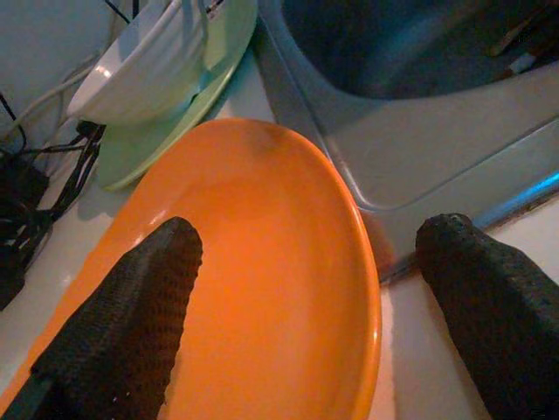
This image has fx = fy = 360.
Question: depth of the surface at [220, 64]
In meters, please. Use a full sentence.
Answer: Along the camera's viewing axis, the surface at [220, 64] is 0.307 metres out.

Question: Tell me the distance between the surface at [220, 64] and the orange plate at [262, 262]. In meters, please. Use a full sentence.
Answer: Between the surface at [220, 64] and the orange plate at [262, 262], the distance is 0.225 metres.

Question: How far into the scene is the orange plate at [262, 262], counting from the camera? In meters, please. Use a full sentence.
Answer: The image puts the orange plate at [262, 262] at a depth of 0.143 metres.

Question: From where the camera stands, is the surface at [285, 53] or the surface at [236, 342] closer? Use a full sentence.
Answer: Between the surface at [236, 342] and the surface at [285, 53], the nearer to the camera turns out to be the surface at [236, 342].

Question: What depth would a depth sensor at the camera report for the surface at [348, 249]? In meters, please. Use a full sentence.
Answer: The range from the camera to the surface at [348, 249] is 0.103 metres.

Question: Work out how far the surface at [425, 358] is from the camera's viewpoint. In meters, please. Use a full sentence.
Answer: The camera sees the surface at [425, 358] at a depth of 0.097 metres.

